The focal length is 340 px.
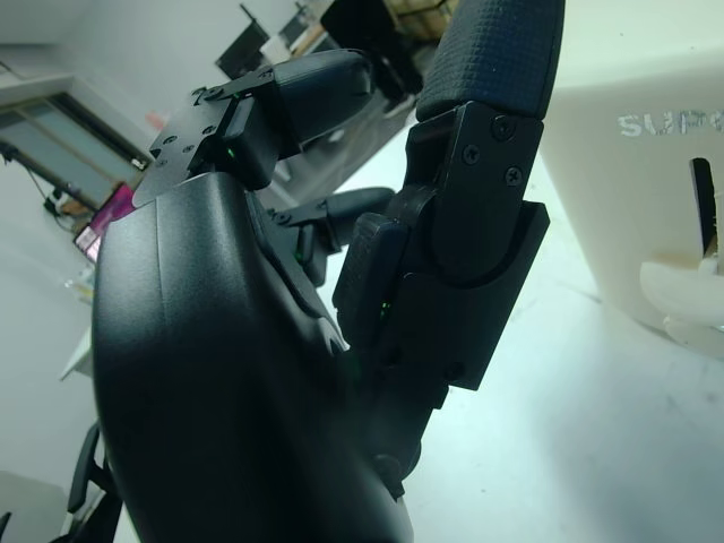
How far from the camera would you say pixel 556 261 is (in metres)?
0.215

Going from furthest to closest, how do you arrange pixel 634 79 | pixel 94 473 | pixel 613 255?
pixel 94 473, pixel 613 255, pixel 634 79

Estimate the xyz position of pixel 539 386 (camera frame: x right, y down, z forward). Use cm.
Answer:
(9.9, 6.6, 17.9)

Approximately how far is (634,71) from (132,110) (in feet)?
12.316

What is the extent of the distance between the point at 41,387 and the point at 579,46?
2.087 metres

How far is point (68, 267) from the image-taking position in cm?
185.9

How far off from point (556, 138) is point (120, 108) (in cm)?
380.0

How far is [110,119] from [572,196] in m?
3.904

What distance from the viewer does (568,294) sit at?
0.198 m

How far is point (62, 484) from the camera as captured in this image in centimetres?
133.0

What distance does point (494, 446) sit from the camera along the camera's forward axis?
17.6 centimetres

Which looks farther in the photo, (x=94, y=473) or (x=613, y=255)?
(x=94, y=473)

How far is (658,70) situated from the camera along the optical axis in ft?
0.230

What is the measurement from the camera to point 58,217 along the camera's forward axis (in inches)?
77.77

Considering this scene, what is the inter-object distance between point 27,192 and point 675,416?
9.024 ft

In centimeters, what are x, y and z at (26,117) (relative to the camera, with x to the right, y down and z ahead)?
(-256.9, -114.0, 256.9)

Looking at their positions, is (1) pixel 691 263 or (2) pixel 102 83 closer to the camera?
(1) pixel 691 263

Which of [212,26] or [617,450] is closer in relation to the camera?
[617,450]

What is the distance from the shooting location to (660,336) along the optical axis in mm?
159

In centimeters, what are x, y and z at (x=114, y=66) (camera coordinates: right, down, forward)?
(-198.1, -162.7, 275.5)

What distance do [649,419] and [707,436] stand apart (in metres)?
0.020

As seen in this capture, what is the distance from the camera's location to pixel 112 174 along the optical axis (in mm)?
2927

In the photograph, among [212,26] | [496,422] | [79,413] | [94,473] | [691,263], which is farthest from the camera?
[212,26]
